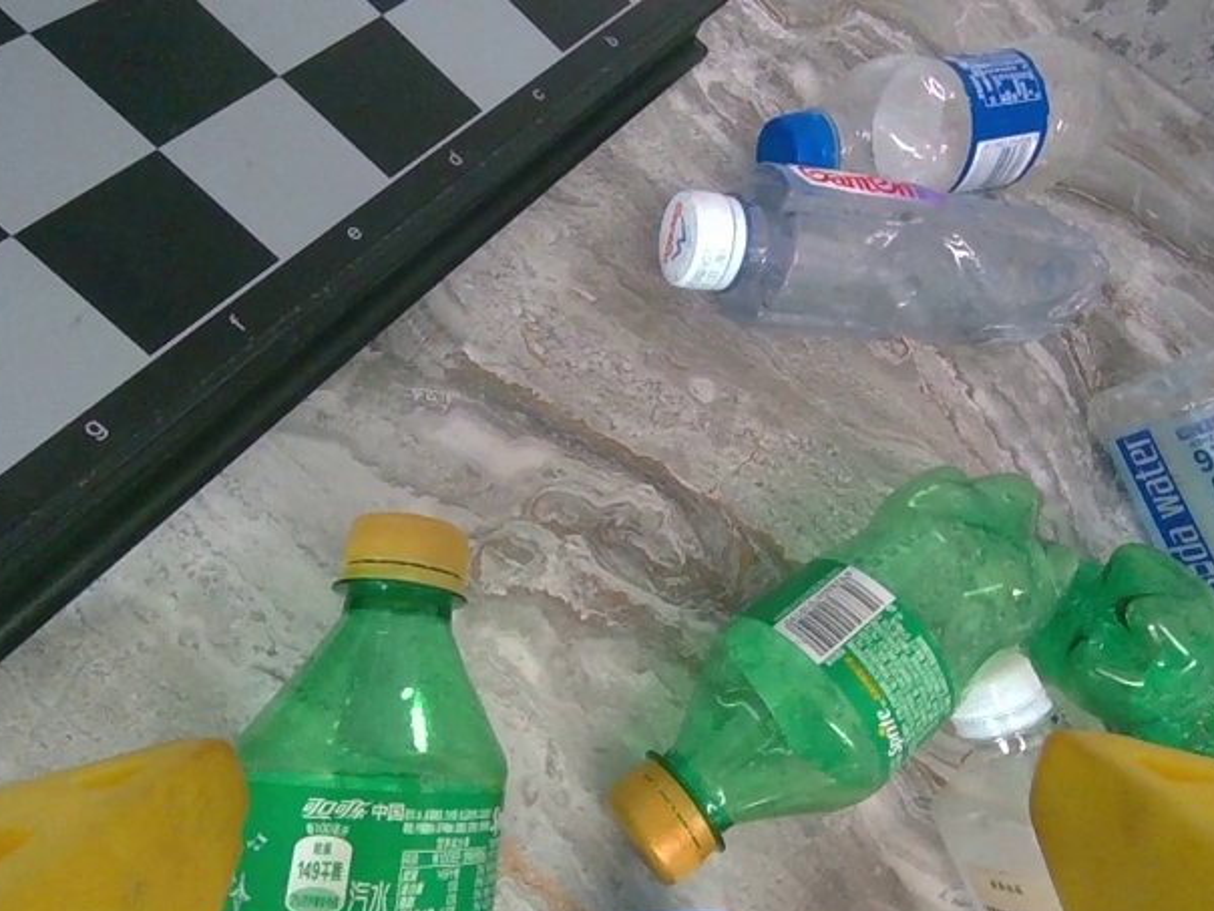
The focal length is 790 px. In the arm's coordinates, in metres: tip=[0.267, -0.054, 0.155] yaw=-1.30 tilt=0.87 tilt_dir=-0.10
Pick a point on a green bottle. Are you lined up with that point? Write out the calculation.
Green bottle: pixel (374, 763)
Where the gripper would land, going straight down: (475, 775)
Error right in the picture ≈ -0.021 m
Error up in the picture ≈ 0.002 m
Picture right, in the arm's axes = (cos(yaw), sin(yaw)) = (cos(-1.30), sin(-1.30)) = (0.267, -0.964)
Picture up, in the arm's axes = (-sin(yaw), cos(yaw)) = (0.964, 0.267)
Move = error right × picture right + error up × picture up = -0.021 × (0.267, -0.964) + 0.002 × (0.964, 0.267) = (-0.004, 0.021) m
New position = tip + move = (0.267, -0.054) + (-0.004, 0.021) = (0.263, -0.033) m
Length of the move = √((-0.004)² + 0.021²) = 0.021 m
Lined up (within 0.02 m)? 0.021 ≥ 0.02, so no
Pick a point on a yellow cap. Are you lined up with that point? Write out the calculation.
Yellow cap: pixel (656, 809)
Where the gripper would land, going straight down: (475, 775)
Error right in the picture ≈ 0.052 m
Error up in the picture ≈ -0.009 m
Picture right, in the arm's axes = (cos(yaw), sin(yaw)) = (cos(-1.30), sin(-1.30)) = (0.267, -0.964)
Picture up, in the arm's axes = (-sin(yaw), cos(yaw)) = (0.964, 0.267)
Move = error right × picture right + error up × picture up = 0.052 × (0.267, -0.964) + (-0.009) × (0.964, 0.267) = (0.005, -0.053) m
New position = tip + move = (0.267, -0.054) + (0.005, -0.053) = (0.272, -0.107) m
Length of the move = √(0.005² + (-0.053)²) = 0.053 m
Lined up (within 0.02 m)? 0.053 ≥ 0.02, so no
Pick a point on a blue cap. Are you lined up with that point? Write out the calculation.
Blue cap: pixel (794, 139)
Where the gripper would land, going straight down: (475, 775)
Error right in the picture ≈ 0.108 m
Error up in the picture ≈ 0.219 m
Picture right, in the arm's axes = (cos(yaw), sin(yaw)) = (cos(-1.30), sin(-1.30)) = (0.267, -0.964)
Picture up, in the arm's axes = (-sin(yaw), cos(yaw)) = (0.964, 0.267)
Move = error right × picture right + error up × picture up = 0.108 × (0.267, -0.964) + 0.219 × (0.964, 0.267) = (0.240, -0.046) m
New position = tip + move = (0.267, -0.054) + (0.240, -0.046) = (0.507, -0.100) m
Length of the move = √(0.240² + (-0.046)²) = 0.244 m
Lined up (within 0.02 m)? 0.244 ≥ 0.02, so no
